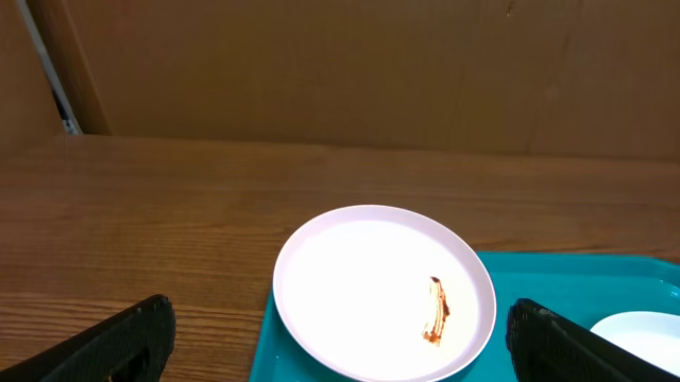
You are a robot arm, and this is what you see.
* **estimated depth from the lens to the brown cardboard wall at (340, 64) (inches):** 21.7
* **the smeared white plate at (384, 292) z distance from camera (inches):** 12.2
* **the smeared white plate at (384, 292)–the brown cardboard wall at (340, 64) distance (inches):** 15.1
